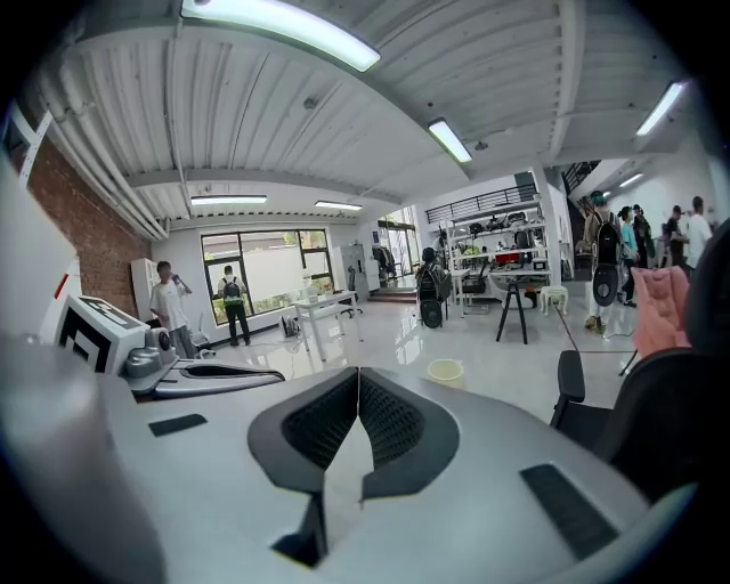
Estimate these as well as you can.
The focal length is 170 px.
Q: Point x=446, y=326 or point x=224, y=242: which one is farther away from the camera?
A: Point x=224, y=242
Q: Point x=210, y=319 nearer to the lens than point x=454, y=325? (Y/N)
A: N
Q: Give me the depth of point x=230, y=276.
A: 315 cm
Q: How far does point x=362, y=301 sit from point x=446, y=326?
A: 330 cm
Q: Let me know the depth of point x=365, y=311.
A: 436 cm
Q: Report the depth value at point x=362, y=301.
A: 554 cm
